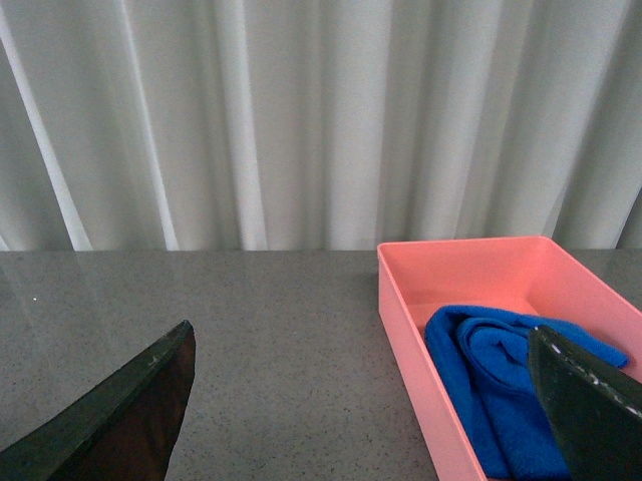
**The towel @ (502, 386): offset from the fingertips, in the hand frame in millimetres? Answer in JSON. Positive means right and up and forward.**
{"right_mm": 167, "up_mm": -242, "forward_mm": 190}

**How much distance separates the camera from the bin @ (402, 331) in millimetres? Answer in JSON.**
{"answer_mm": 431}

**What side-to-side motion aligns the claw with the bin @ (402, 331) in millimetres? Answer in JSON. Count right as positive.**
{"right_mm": 79}

